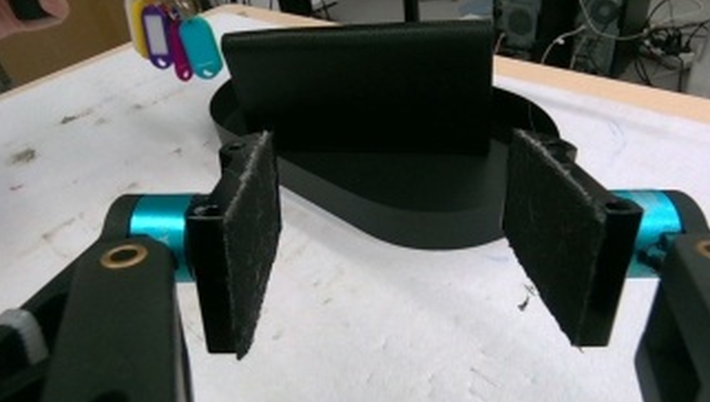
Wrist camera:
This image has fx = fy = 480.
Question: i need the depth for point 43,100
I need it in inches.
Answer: 21.1 inches

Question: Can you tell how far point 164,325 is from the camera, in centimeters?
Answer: 5.9 centimeters

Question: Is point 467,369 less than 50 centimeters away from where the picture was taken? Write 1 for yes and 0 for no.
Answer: 1

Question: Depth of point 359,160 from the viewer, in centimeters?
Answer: 36.2 centimeters

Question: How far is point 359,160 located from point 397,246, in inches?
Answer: 3.8 inches

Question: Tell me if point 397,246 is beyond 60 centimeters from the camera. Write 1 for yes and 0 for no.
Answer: 0

